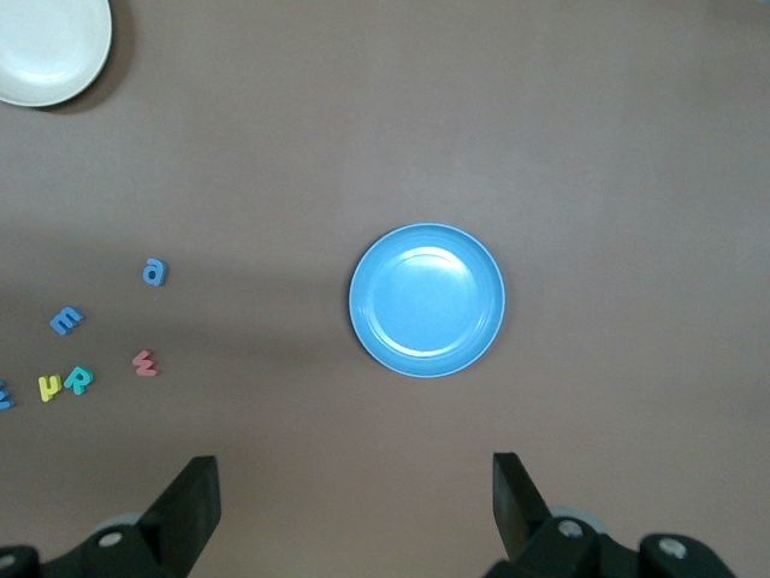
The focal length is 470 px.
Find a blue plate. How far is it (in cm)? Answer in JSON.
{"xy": [426, 285], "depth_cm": 60.7}
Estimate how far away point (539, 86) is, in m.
0.58
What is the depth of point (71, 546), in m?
0.65
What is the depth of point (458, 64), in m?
0.58
